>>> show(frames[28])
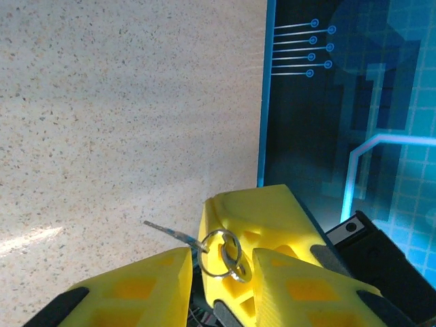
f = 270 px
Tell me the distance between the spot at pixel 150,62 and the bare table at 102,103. 8.9 cm.
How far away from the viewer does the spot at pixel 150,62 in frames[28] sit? 33.5 cm.
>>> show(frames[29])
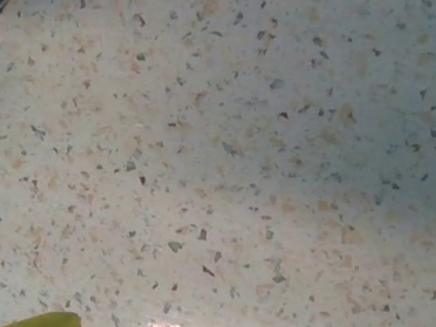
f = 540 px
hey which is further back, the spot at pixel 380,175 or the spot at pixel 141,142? The spot at pixel 141,142.
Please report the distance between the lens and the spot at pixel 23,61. 17.6 cm.
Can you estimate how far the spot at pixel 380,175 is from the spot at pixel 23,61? 11.8 cm.
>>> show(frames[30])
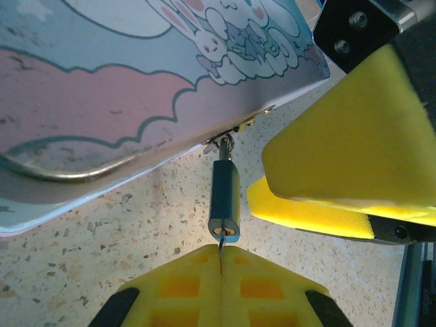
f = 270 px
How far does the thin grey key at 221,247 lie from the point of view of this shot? 8.6 cm.
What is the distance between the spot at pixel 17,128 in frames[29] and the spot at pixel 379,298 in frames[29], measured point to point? 12.4 cm.
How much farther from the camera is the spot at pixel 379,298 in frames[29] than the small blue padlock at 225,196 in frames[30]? 3.4 cm.
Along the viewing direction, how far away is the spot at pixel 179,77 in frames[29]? 15.0 cm.
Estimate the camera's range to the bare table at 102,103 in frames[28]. 28.8 cm.
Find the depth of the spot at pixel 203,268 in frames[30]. 7.4 cm.
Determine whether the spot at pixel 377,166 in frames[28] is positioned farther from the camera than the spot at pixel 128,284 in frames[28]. Yep.
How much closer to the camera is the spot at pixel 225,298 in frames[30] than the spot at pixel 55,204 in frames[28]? 20.1 cm.
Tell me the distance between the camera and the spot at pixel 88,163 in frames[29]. 16.7 cm.
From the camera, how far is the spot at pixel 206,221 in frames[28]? 9.9 cm.
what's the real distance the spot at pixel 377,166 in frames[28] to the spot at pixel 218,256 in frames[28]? 59.7 cm.
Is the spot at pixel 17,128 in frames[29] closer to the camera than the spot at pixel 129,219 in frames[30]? Nope.
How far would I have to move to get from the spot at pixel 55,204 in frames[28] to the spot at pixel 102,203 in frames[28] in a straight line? 5.5 cm.
